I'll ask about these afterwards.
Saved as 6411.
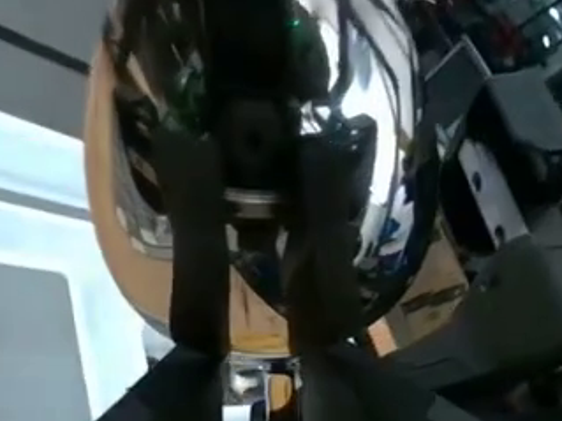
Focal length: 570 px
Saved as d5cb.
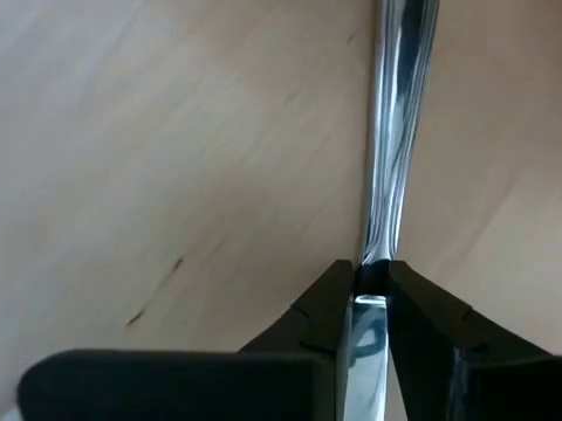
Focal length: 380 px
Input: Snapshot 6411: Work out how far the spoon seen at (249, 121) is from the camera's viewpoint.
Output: 89 millimetres from the camera.
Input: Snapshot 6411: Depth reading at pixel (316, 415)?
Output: About 85 millimetres from the camera.
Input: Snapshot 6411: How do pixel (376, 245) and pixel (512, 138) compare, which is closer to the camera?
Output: Pixel (376, 245) is closer to the camera.
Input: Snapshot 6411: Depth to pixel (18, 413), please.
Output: Looks like 278 millimetres.
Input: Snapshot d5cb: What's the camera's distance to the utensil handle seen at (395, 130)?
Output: The depth is 99 millimetres.
